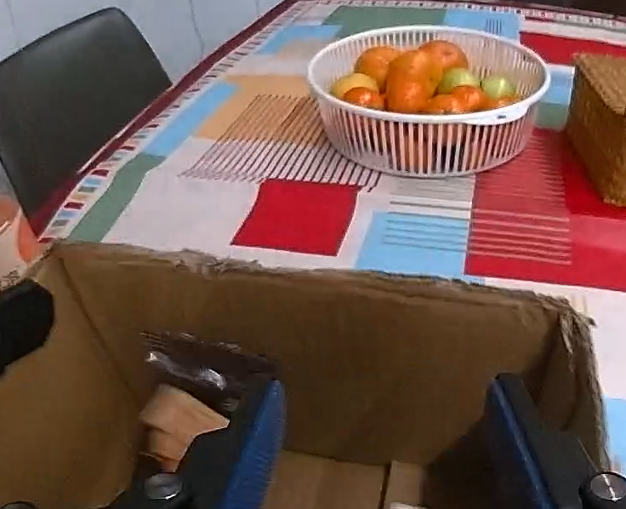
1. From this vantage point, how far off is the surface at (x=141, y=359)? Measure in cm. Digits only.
26.5
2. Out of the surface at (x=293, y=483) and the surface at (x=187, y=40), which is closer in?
surface at (x=293, y=483)
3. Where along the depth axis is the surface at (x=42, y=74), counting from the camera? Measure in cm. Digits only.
75.6
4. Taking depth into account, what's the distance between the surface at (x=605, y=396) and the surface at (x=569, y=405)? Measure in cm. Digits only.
17.1
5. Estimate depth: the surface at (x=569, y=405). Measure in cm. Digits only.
15.5
